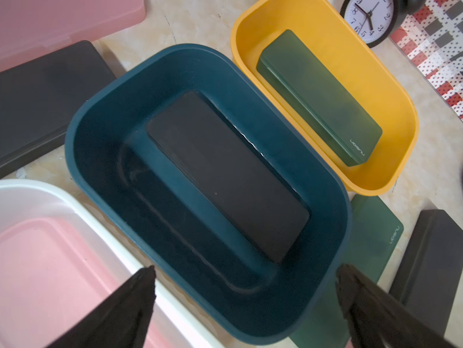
1. After a 8.2 cm push forward along its pointing axis, is the end effector still shy of the pink case located at x=15, y=30?
Yes.
2. How far is the blue tub located at x=256, y=295 from me, looking through this camera?
21.4 cm.
3. How far is the green case located at x=289, y=67 in front of your fingers, counting only the gripper's forward direction?
23.0 cm.
